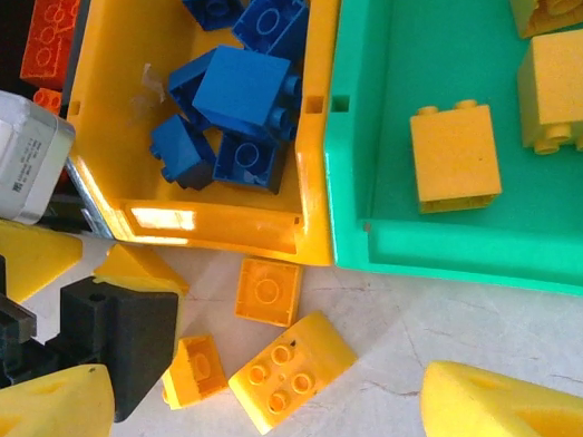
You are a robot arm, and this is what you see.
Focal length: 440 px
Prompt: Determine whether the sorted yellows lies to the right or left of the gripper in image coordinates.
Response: right

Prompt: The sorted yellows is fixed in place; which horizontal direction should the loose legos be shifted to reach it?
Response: right

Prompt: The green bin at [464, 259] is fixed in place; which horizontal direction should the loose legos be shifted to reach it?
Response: right

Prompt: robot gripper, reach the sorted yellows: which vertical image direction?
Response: up

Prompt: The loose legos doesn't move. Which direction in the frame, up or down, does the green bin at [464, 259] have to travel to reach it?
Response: down

